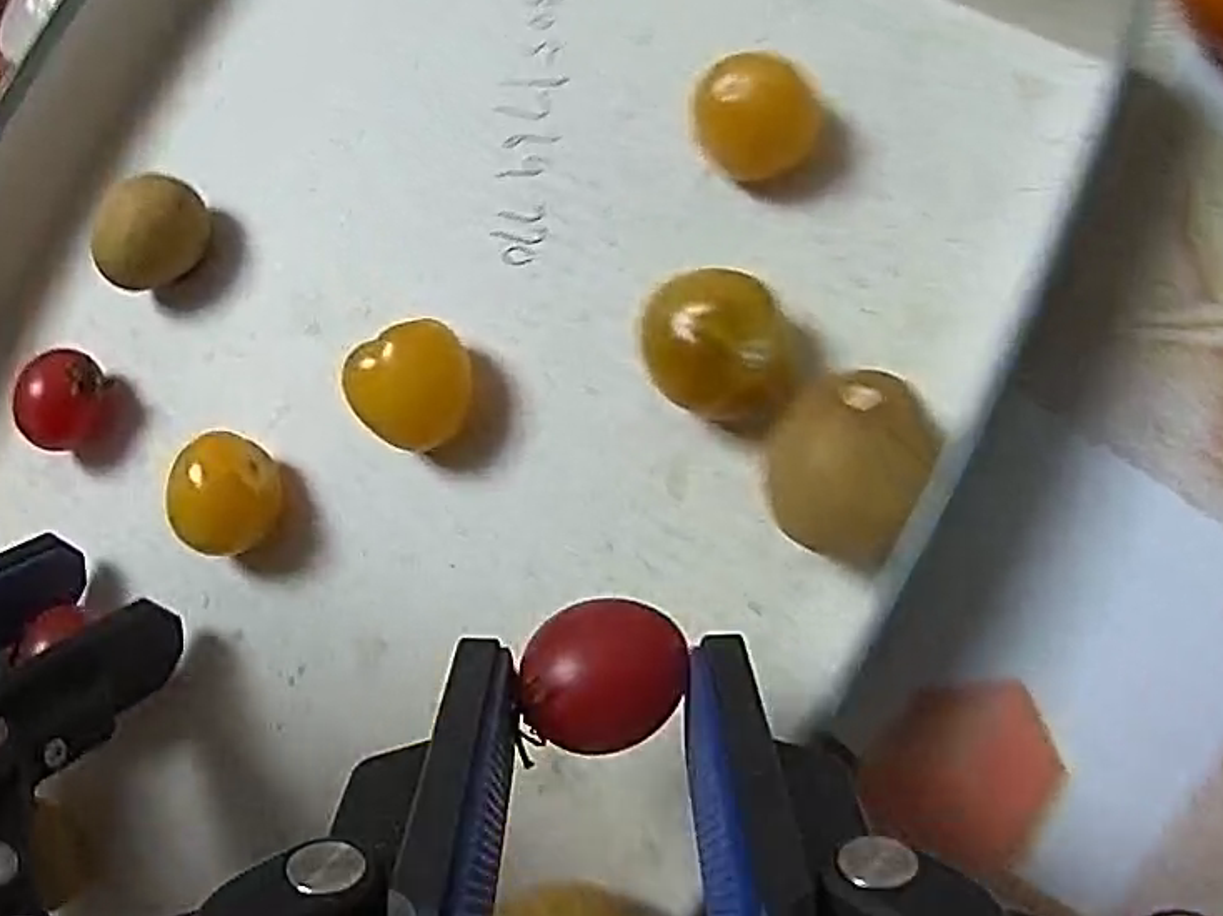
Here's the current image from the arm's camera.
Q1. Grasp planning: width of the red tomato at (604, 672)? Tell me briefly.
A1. 19 millimetres

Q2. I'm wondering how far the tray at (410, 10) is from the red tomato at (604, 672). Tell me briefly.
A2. My estimate is 153 millimetres.

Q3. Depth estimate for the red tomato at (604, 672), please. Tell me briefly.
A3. It's 114 millimetres away.

